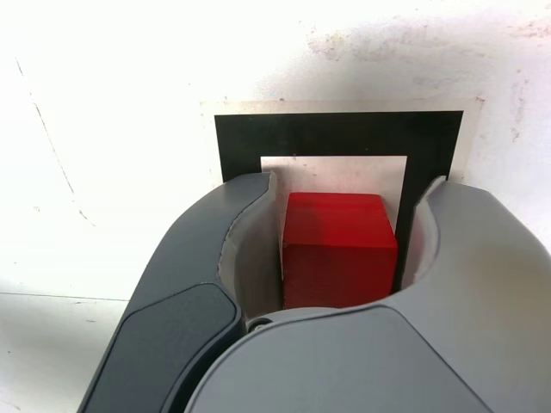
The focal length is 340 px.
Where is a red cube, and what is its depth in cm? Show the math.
Position in the image: (339, 241)
Edges: (282, 250), (396, 250)
Size in the image = 396 - 282 = 114 px
Physical size ~ 3.9 cm
Distance from the camera = focal length * physical size / size in the image = 340 * 3.9 / 114 = 11.6 cm
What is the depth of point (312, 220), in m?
0.13
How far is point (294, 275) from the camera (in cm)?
12.5
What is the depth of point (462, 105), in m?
0.13
